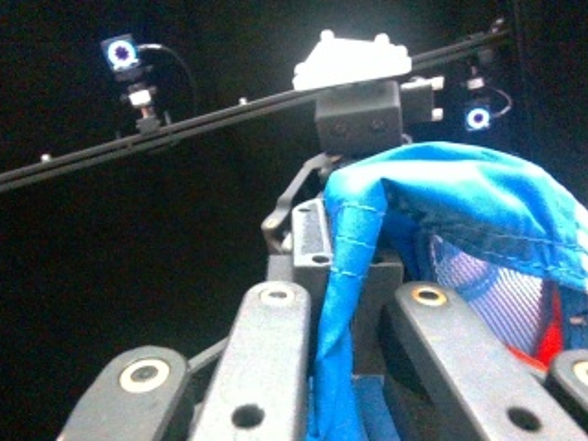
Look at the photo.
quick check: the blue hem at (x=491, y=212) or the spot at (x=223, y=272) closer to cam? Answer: the blue hem at (x=491, y=212)
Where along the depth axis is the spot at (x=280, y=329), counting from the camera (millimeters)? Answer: about 67 millimetres
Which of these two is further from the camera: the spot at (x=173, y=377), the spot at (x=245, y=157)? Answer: the spot at (x=245, y=157)
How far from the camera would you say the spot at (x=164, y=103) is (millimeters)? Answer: about 863 millimetres
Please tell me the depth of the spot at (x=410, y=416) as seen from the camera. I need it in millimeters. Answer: about 74 millimetres
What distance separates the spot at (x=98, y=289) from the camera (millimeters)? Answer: about 991 millimetres
